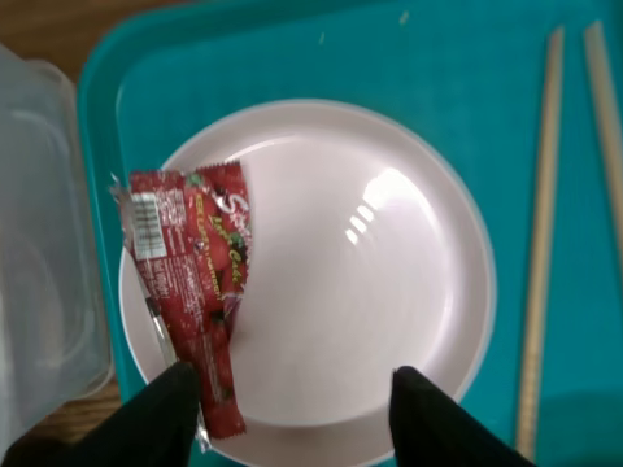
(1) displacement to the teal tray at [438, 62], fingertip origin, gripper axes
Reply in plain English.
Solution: Approximately 7.7 cm to the right, 5.6 cm up and 17.4 cm forward.
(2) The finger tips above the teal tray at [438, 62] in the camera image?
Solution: No.
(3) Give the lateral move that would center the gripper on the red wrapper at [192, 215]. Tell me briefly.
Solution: From here, 5.1 cm to the left.
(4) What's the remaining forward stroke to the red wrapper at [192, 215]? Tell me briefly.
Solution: Around 12.2 cm to go.
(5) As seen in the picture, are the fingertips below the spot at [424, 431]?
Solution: No.
